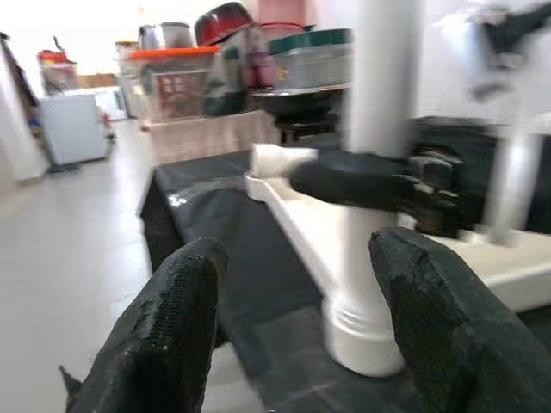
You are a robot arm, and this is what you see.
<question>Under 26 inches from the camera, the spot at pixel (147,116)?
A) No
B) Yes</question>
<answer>A) No</answer>
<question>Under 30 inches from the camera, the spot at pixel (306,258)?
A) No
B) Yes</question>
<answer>B) Yes</answer>
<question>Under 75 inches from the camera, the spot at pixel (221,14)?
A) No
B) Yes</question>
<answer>B) Yes</answer>
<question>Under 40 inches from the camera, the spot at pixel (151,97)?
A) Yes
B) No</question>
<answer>B) No</answer>
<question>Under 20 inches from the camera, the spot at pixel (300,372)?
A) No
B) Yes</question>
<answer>B) Yes</answer>
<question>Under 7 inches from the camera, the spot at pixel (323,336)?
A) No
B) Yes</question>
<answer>A) No</answer>
